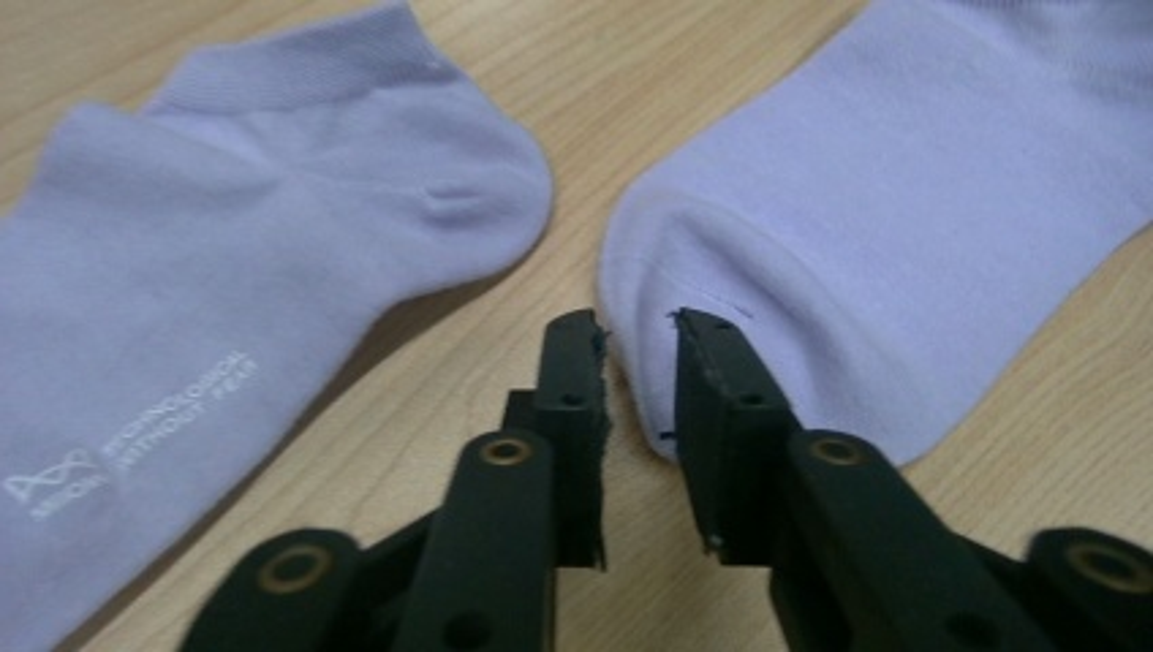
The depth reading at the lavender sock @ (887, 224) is 13.5 cm.
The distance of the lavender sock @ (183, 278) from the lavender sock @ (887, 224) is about 15.5 cm.
